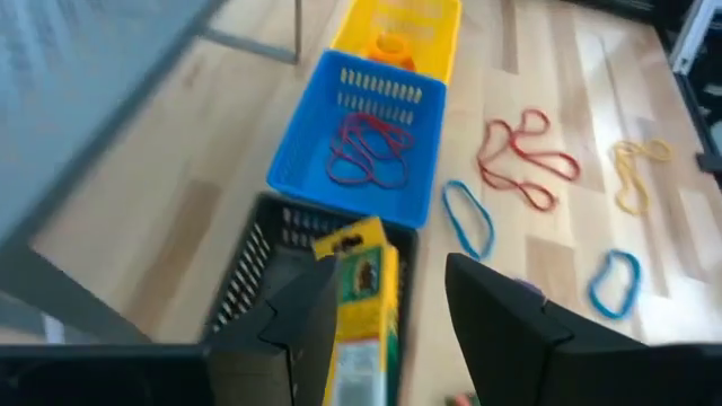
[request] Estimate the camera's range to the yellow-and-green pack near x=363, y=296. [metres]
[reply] 0.226
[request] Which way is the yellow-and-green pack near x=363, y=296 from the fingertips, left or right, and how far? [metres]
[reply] left by 0.010
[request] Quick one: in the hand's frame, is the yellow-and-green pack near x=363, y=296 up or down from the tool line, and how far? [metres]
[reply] down by 0.074
